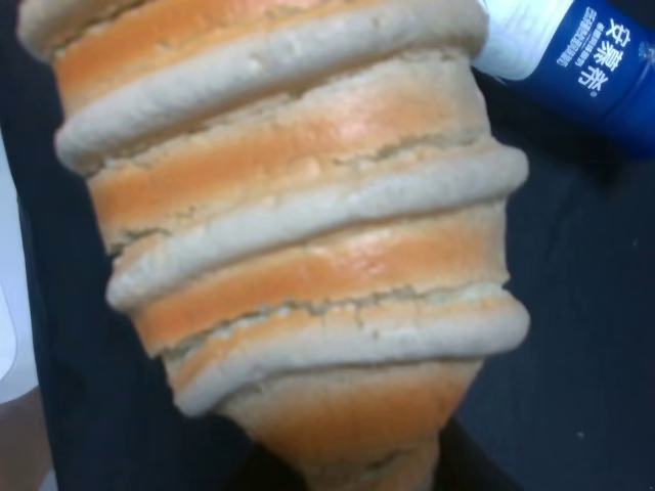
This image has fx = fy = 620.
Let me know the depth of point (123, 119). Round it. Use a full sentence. From the lens, point (123, 119) is about 8 cm away.
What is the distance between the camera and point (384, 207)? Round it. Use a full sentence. The camera is separated from point (384, 207) by 8 cm.
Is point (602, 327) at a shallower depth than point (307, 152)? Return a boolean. False
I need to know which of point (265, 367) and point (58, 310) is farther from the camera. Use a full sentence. Between point (58, 310) and point (265, 367), the one that lies farther from the camera is point (58, 310).
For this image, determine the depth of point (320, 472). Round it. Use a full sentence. Measured from the camera, point (320, 472) is 9 cm away.
